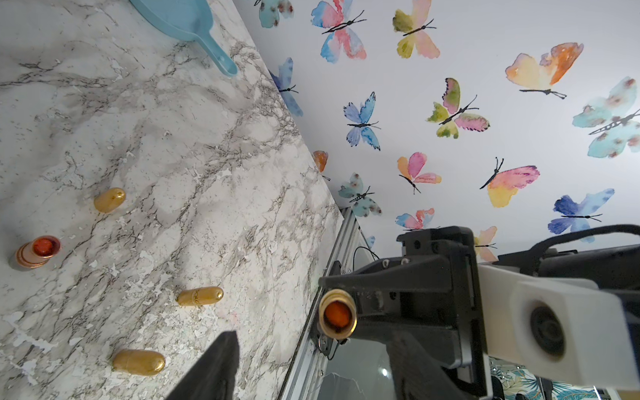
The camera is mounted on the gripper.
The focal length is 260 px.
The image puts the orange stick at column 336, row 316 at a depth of 5.0 in.
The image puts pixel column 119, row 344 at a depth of 10.1 in.
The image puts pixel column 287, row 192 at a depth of 22.1 in.
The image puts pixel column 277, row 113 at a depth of 23.6 in.
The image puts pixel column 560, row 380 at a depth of 4.0 in.
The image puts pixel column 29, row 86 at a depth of 9.5 in.
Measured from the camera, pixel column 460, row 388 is 5.8 in away.
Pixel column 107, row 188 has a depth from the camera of 10.9 in.
